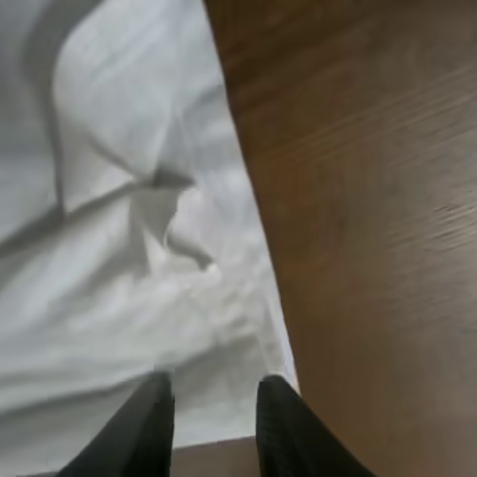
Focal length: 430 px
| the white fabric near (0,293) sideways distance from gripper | Left 101 mm |
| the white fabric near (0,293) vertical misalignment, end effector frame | Down 37 mm |
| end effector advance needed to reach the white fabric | 100 mm |
